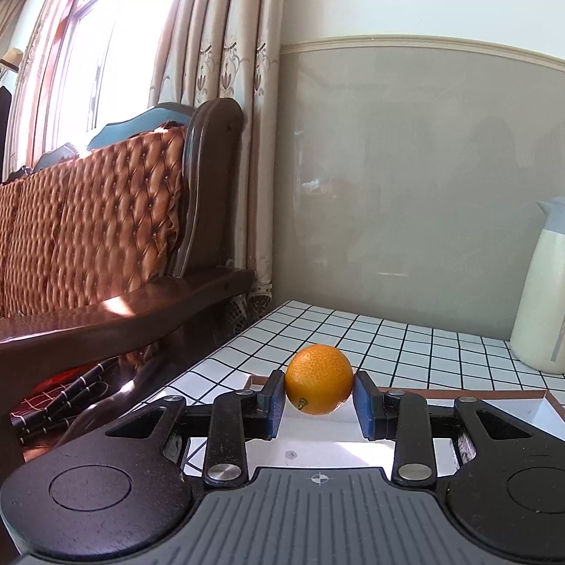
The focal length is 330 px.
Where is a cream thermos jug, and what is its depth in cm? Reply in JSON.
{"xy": [558, 299], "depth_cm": 38.0}
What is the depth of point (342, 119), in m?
0.548
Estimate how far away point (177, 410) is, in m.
0.086
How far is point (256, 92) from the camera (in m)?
0.536
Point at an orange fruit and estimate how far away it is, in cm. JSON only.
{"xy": [319, 379], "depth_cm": 13.6}
